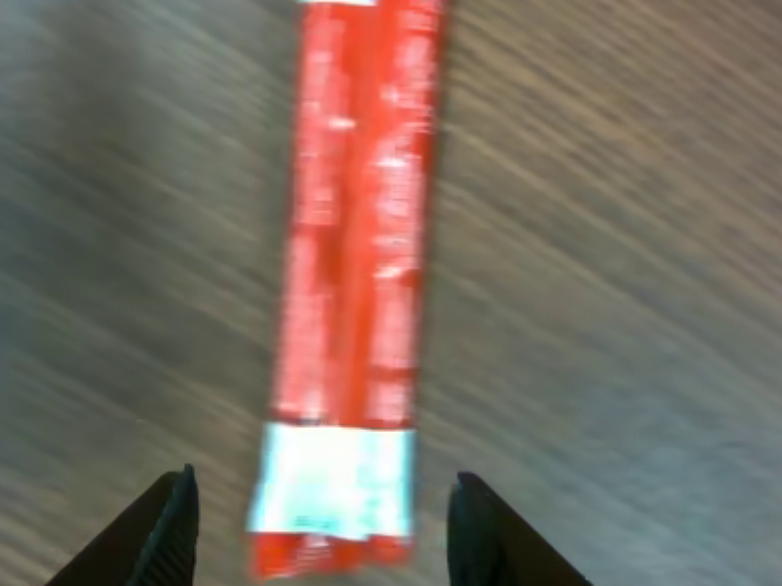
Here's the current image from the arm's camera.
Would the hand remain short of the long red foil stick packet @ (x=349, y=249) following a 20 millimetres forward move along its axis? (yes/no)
yes
